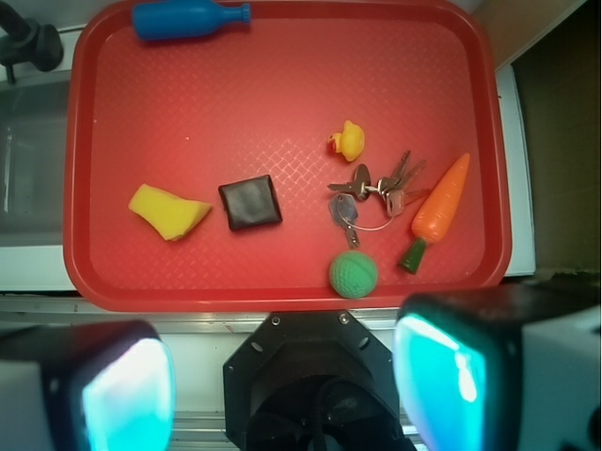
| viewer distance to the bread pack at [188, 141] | Can't see any bread pack |
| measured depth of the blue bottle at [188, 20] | 29.2cm |
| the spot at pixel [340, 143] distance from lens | 29.9cm |
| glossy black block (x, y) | [249, 202] |
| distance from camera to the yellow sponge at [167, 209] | 28.6cm |
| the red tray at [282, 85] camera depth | 31.3cm |
